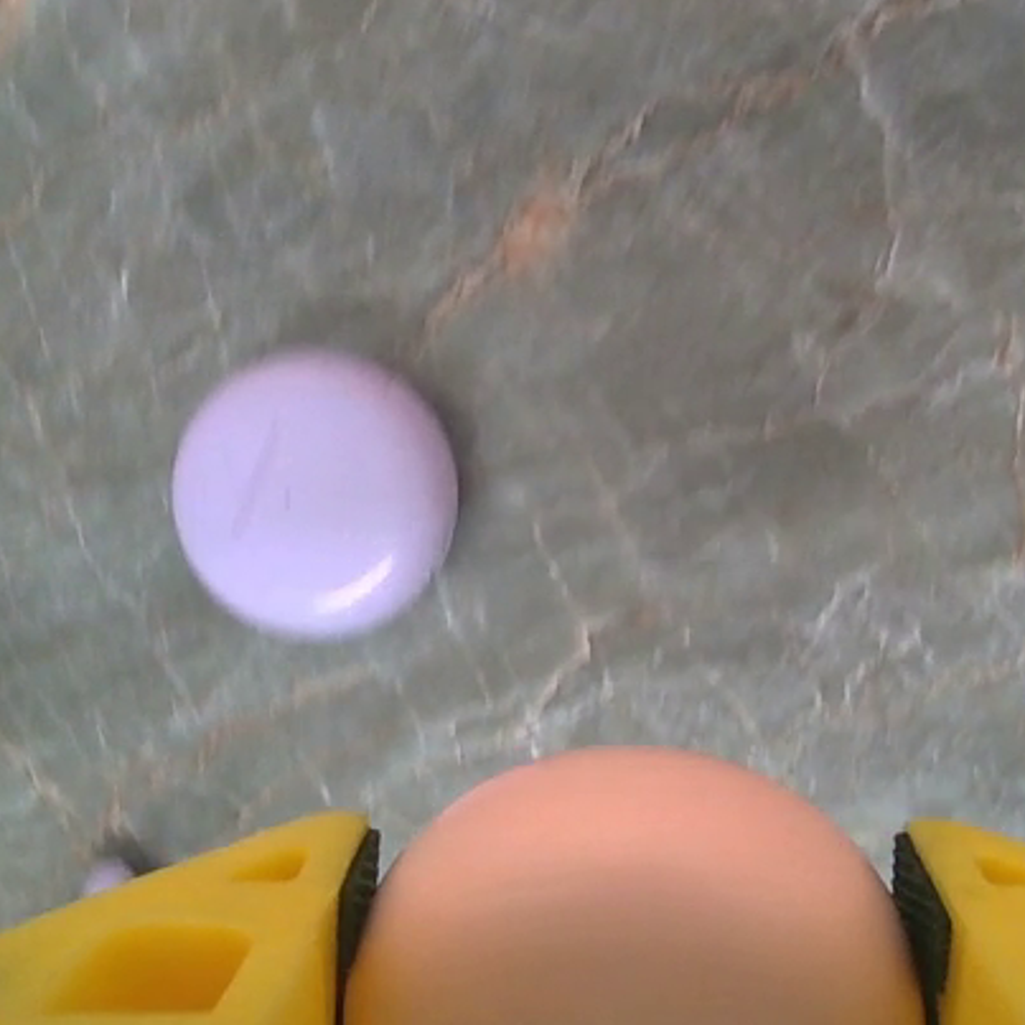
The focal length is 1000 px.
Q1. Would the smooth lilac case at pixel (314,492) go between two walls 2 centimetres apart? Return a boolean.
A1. false

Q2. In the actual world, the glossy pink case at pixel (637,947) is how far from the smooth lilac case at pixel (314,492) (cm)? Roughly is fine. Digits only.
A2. 11

